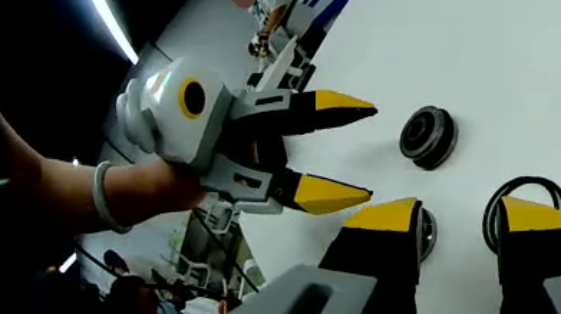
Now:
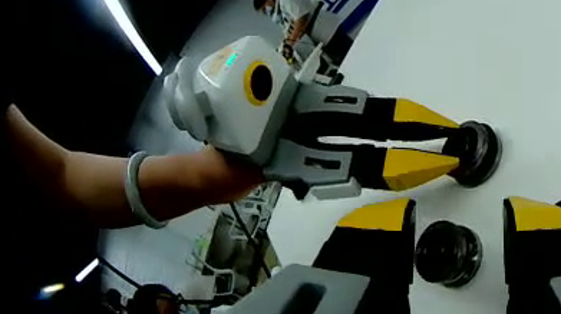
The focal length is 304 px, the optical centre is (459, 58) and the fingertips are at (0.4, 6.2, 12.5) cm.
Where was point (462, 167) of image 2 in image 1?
[418, 149]
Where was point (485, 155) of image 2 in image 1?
[440, 138]
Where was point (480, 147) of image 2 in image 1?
[436, 131]
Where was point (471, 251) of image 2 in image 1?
[426, 231]
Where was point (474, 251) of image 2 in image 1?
[429, 231]
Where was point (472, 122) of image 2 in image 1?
[430, 107]
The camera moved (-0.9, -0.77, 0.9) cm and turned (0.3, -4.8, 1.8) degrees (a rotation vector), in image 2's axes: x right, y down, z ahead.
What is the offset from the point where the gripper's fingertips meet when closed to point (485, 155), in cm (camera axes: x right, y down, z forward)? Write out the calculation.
Same point in image 1: (440, 138)
Lens distortion: too large to triangulate
Depth: about 18.3 cm
Right of the camera: about 1.7 cm
Down from the camera: about 6.1 cm
Offset = (right, down, depth) - fingertips = (1.7, 6.1, 18.3) - (0.4, 6.2, 12.5) = (1.3, -0.1, 5.8) cm
Would the fingertips close on that exact spot? no
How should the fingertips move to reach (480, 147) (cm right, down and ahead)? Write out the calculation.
Same point in image 1: (436, 131)
Lens distortion: too large to triangulate
Depth: about 18.5 cm
Right of the camera: about 1.3 cm
Down from the camera: about 5.6 cm
Offset = (right, down, depth) - fingertips = (1.3, 5.6, 18.5) - (0.4, 6.2, 12.5) = (0.9, -0.6, 6.0) cm
Would the fingertips close on that exact spot? no
